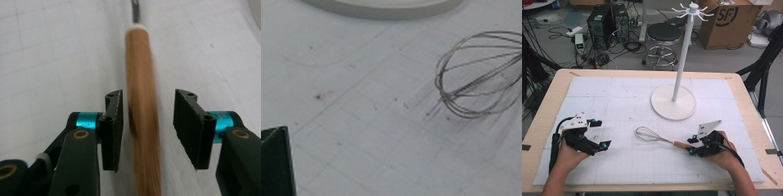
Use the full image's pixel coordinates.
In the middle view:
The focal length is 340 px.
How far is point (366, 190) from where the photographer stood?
18.7 cm

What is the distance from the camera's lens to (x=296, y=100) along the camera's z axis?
235mm

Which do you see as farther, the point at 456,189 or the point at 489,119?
the point at 489,119

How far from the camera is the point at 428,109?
0.783 feet

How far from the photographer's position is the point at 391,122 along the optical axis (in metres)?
0.23

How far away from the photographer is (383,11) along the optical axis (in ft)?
1.04

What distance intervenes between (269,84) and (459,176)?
0.14 meters

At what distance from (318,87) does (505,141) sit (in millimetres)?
133

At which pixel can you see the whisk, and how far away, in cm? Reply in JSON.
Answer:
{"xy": [485, 76], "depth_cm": 27.2}

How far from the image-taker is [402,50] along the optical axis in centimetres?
29.1

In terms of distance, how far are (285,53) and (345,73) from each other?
0.166 ft

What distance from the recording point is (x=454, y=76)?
0.27m

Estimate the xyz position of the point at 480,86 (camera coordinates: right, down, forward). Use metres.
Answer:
(0.069, -0.009, 0.264)

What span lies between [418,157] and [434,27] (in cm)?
15.4

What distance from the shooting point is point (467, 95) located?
0.25 metres

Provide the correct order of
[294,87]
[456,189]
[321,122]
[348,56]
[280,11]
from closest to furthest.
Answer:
[456,189] < [321,122] < [294,87] < [348,56] < [280,11]

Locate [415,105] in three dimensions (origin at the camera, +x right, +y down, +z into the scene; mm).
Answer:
(17, 5, 241)

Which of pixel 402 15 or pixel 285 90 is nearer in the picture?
pixel 285 90
